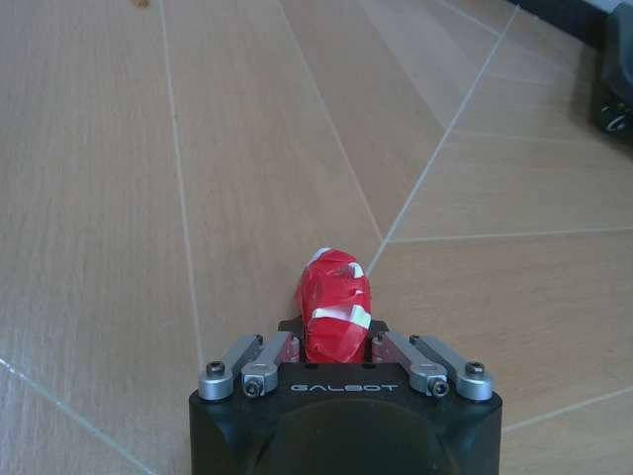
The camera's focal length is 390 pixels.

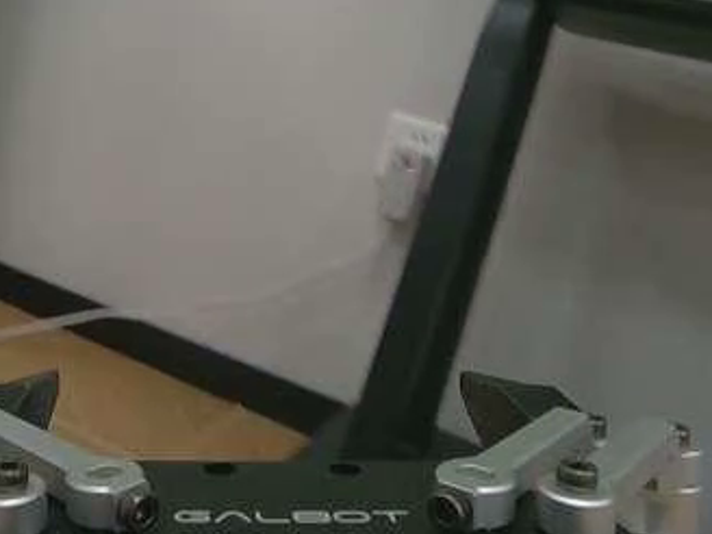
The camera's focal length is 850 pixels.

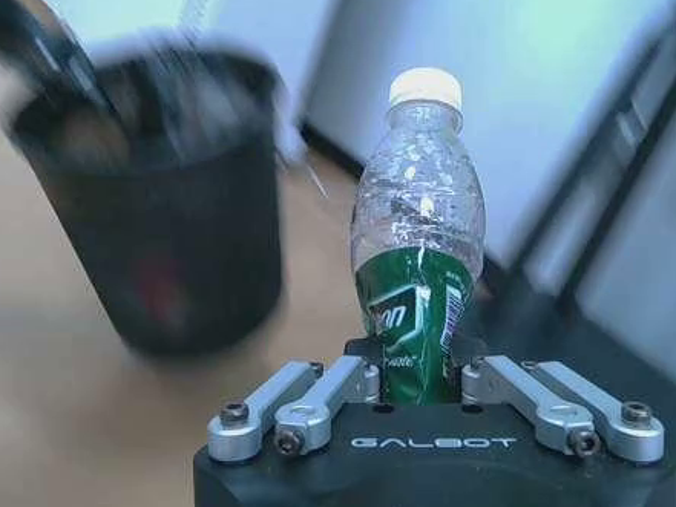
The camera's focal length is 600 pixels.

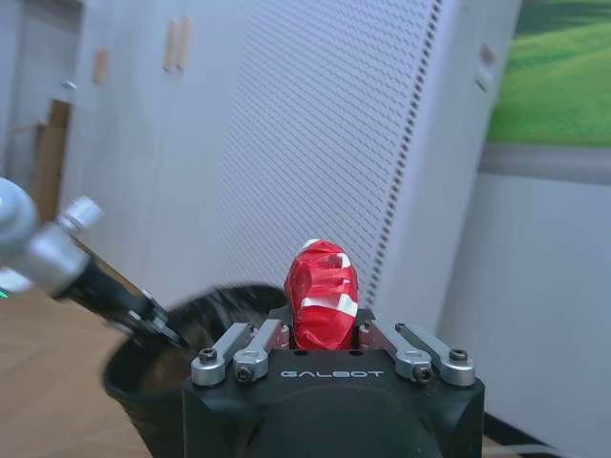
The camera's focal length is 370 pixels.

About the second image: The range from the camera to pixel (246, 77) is 109.6 cm.
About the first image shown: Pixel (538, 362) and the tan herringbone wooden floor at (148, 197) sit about 28.5 cm from each other.
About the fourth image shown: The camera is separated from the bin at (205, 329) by 55.2 cm.
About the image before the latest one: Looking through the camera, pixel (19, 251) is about 83.4 cm away.
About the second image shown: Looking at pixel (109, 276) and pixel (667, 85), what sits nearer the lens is pixel (667, 85).
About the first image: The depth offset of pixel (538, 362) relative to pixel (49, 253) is 5.4 cm.
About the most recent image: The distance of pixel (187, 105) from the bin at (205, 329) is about 85.3 cm.
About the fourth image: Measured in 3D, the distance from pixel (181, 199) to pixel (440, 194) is 79.5 cm.
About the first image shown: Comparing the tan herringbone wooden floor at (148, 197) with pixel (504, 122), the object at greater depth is pixel (504, 122).
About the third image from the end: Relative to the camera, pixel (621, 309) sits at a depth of 101.5 cm.
